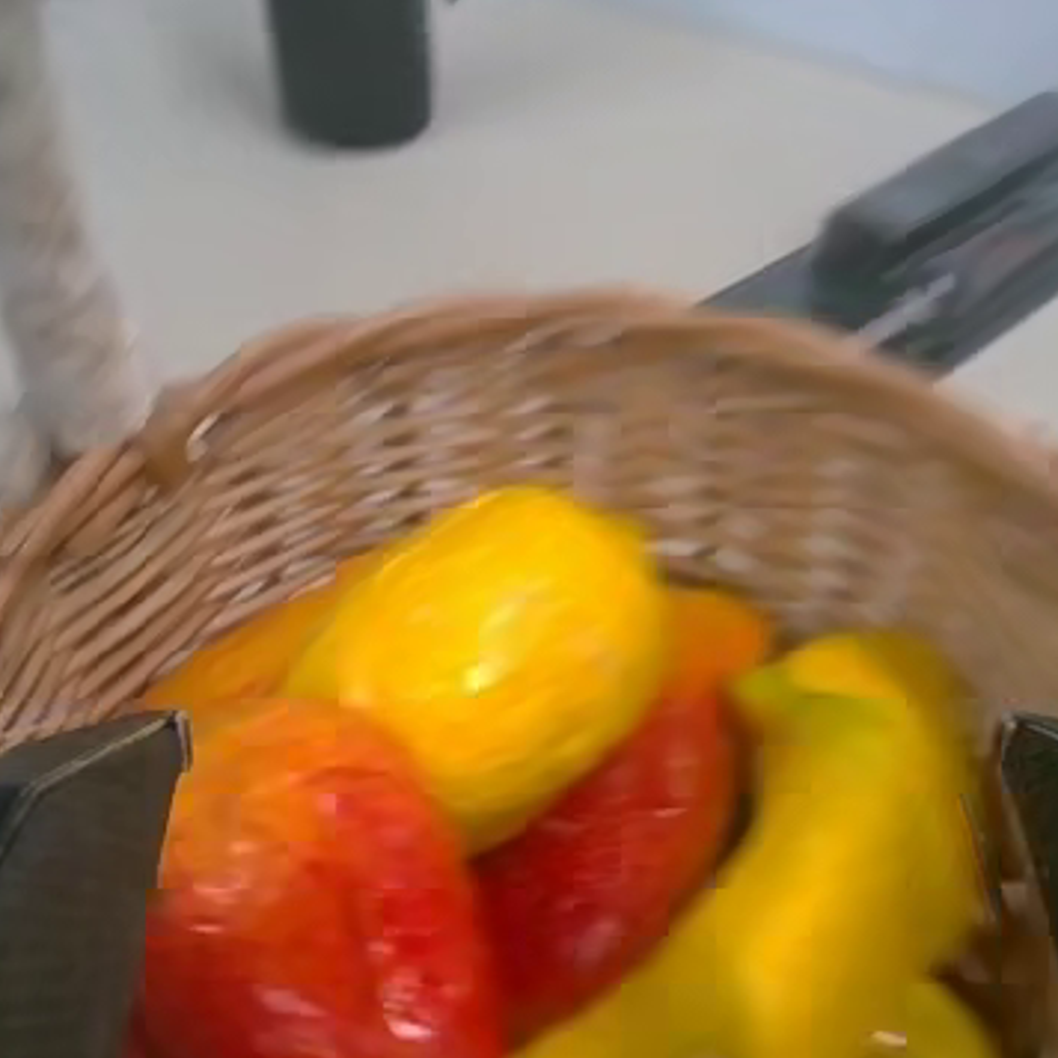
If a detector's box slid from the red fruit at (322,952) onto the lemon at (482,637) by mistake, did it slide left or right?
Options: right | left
right
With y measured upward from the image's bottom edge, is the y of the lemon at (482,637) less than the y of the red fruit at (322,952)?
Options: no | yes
no
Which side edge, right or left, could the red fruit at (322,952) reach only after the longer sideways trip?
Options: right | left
right
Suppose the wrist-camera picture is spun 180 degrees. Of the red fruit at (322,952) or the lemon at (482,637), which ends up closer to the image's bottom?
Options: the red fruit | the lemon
the lemon
